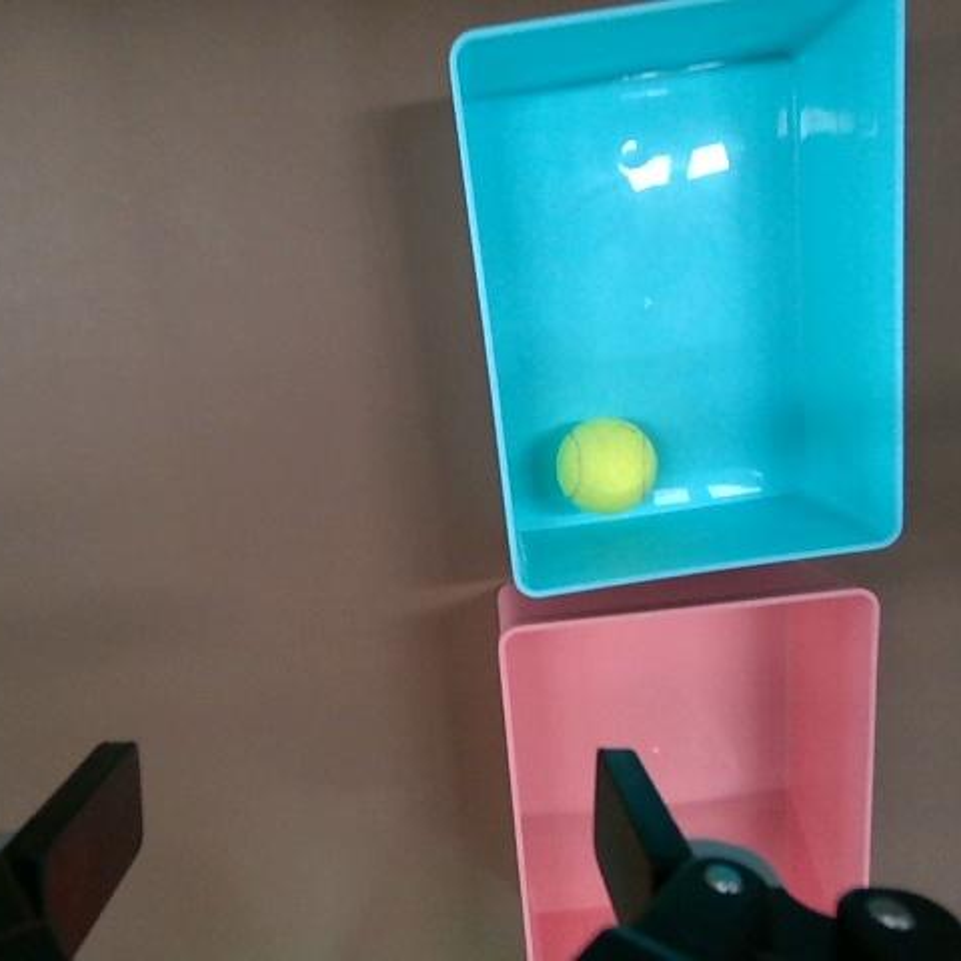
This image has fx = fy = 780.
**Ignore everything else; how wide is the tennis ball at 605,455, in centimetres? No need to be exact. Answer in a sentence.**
Side to side, the width of the tennis ball at 605,455 is about 7 cm.

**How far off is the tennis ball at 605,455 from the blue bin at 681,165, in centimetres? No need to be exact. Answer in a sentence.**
A straight line from the blue bin at 681,165 to the tennis ball at 605,455 would be 20 cm long.

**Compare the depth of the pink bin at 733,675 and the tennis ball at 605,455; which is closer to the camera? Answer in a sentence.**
Looking at the pink bin at 733,675 and the tennis ball at 605,455, the camera sits closer to the tennis ball.

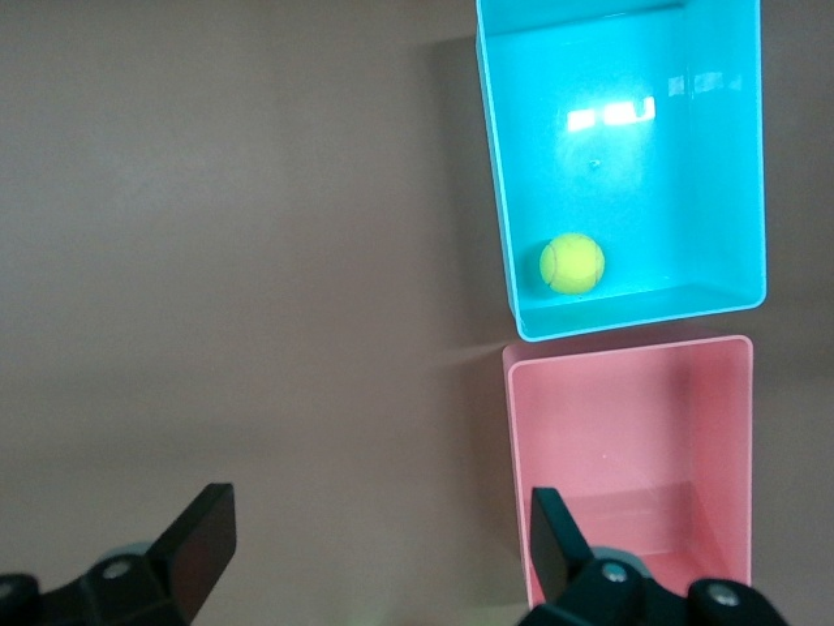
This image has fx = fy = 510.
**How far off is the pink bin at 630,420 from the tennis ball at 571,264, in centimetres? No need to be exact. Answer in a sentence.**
A straight line from the tennis ball at 571,264 to the pink bin at 630,420 would be 22 cm long.

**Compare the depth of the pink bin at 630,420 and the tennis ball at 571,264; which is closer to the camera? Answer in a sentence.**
Looking at the pink bin at 630,420 and the tennis ball at 571,264, the camera sits closer to the tennis ball.

